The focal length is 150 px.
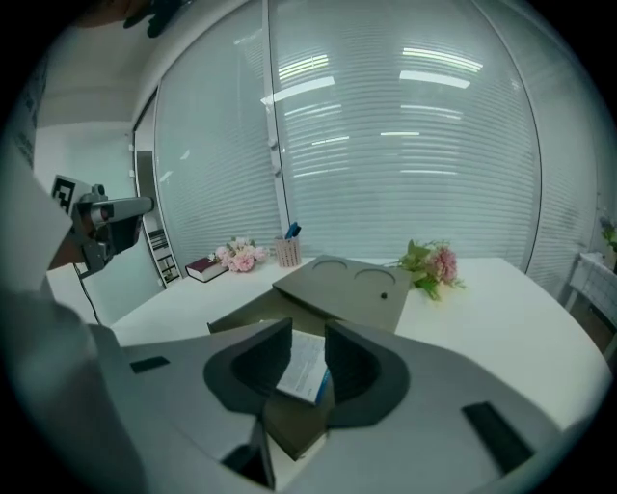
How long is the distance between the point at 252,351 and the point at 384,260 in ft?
1.57

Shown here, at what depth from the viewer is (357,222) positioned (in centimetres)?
46.9

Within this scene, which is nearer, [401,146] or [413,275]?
[413,275]

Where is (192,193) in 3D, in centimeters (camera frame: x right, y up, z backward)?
(-66.9, 30.8, -66.2)

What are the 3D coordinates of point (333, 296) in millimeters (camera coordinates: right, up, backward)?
(39, -84, -240)

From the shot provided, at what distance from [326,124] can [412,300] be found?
1.787ft

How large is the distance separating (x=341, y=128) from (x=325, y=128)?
0.173ft

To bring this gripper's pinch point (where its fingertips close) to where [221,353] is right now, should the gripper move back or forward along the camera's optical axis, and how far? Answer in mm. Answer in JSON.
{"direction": "back", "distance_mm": 55}

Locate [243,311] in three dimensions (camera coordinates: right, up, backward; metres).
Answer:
(-0.127, -0.120, -0.248)

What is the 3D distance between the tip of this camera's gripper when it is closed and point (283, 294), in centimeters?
19.6

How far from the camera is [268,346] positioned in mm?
74

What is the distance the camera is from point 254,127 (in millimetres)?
448

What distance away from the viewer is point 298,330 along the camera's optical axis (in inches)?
9.22

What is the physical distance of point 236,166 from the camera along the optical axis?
52.7 centimetres

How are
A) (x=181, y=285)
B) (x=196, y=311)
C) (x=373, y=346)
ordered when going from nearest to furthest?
(x=373, y=346) < (x=196, y=311) < (x=181, y=285)

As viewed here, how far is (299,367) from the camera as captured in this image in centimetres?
15.4

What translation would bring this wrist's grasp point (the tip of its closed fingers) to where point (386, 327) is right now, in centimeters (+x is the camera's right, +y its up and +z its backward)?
(10.6, -5.1, -5.6)

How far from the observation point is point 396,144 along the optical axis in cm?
34.6

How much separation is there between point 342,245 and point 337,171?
0.25 meters

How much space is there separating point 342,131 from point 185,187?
0.89 metres

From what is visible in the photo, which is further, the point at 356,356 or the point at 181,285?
the point at 181,285

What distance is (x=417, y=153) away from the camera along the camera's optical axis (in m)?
0.34

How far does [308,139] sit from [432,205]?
45.6 cm

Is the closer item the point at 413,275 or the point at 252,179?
the point at 413,275

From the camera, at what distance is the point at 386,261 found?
447mm

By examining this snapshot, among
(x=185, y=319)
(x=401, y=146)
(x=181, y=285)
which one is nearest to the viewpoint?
(x=185, y=319)

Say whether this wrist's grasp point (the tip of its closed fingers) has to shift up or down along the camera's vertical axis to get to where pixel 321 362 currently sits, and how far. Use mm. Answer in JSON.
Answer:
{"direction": "down", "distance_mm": 91}
